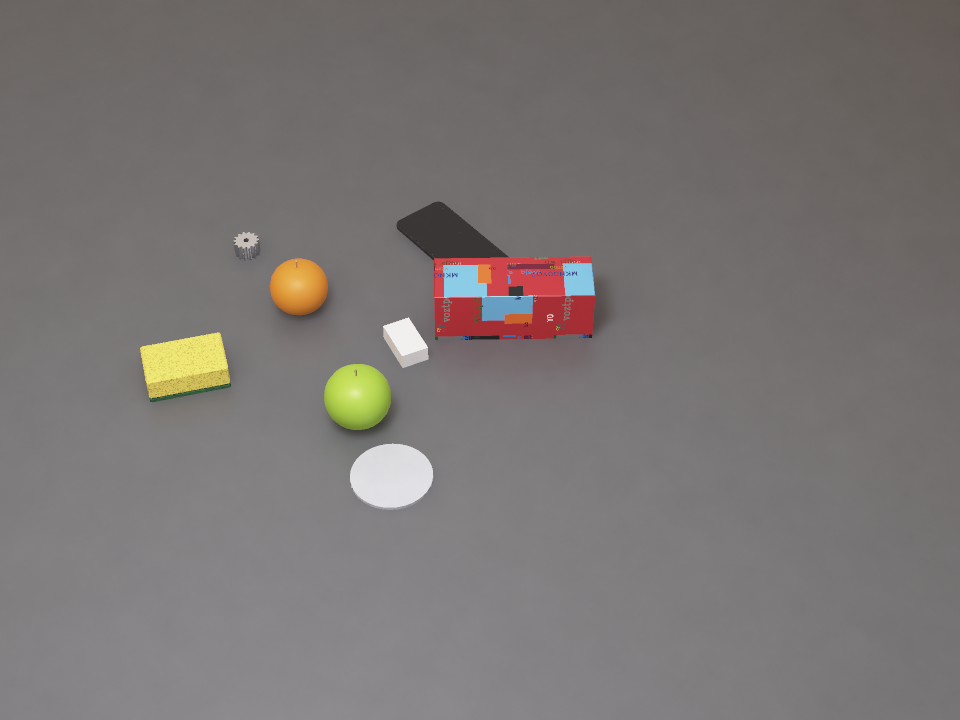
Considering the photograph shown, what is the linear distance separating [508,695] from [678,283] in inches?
25.82

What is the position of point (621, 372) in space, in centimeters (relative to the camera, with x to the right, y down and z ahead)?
(17.3, 1.5, 192.6)

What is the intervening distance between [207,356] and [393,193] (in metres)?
0.41

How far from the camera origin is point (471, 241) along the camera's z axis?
2080 mm

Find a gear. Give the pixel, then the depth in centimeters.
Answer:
[247, 246], 205.3 centimeters

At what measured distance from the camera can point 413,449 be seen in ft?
6.01

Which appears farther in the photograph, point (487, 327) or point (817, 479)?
point (487, 327)

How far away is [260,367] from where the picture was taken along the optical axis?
6.331 ft

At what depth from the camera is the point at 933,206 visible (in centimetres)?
214.6

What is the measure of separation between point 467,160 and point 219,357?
516 millimetres

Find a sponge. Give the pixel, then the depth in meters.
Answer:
(185, 367), 1.880 meters

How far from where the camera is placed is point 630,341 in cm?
196.3

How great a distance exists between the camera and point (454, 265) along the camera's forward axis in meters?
1.95

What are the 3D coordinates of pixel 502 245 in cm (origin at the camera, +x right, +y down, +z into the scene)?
(3.0, -15.2, 208.7)

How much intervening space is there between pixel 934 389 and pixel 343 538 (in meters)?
0.74

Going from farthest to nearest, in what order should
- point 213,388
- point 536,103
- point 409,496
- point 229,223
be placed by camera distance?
1. point 536,103
2. point 229,223
3. point 213,388
4. point 409,496

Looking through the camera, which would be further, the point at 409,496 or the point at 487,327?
the point at 487,327

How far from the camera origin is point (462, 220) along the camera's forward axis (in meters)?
2.11

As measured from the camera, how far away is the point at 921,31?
2.44 metres
